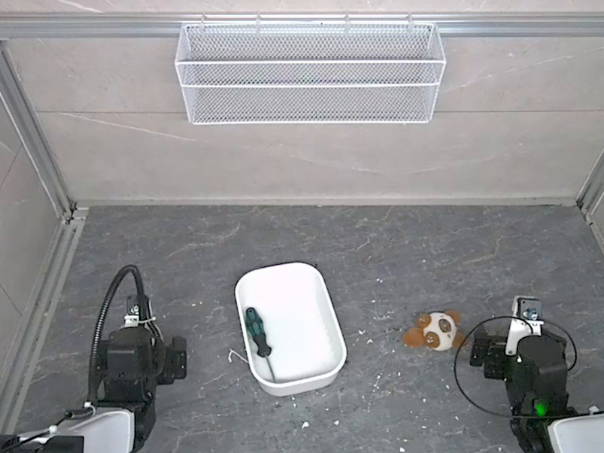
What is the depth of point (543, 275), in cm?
111.2
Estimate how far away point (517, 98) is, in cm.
106.6
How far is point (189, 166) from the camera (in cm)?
118.6
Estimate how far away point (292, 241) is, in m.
1.166
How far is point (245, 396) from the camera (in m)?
0.941
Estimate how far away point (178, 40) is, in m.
0.888
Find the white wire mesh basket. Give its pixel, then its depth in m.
(223, 78), 0.900 m
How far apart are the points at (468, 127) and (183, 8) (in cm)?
59.6
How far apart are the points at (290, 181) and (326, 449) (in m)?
0.587
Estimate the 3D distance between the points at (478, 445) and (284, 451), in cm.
31.5
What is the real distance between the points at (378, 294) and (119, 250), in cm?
54.4
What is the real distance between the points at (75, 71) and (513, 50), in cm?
80.1
